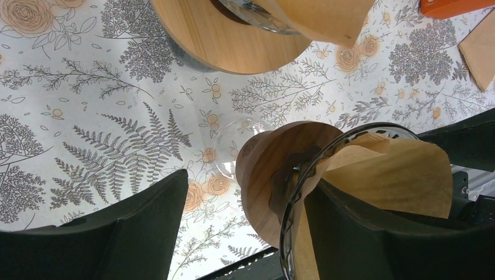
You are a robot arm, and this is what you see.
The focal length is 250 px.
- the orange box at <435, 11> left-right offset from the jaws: Right by 28.1 cm
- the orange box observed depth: 37.1 cm
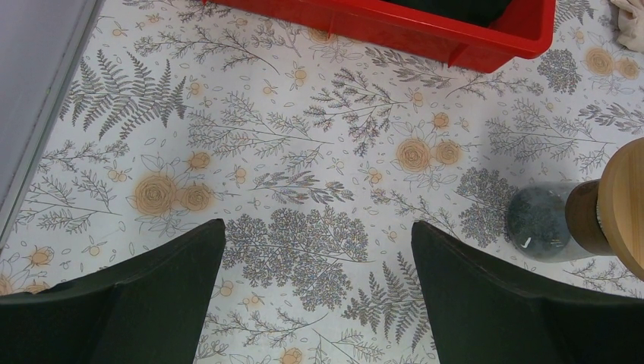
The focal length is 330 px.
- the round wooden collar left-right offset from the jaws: Right by 21.2 cm
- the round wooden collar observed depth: 22.8 cm
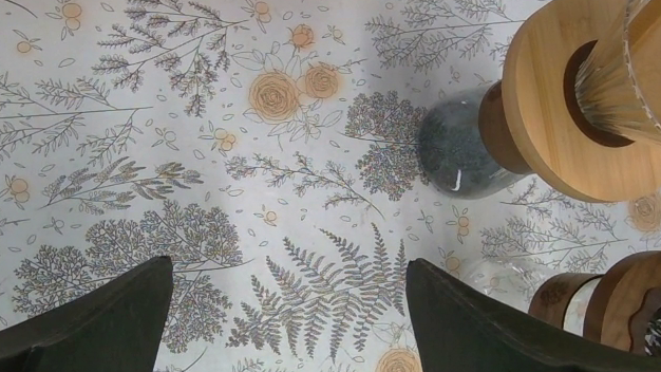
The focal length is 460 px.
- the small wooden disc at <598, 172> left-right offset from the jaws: Right by 16.4 cm
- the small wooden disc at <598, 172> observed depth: 24.1 cm
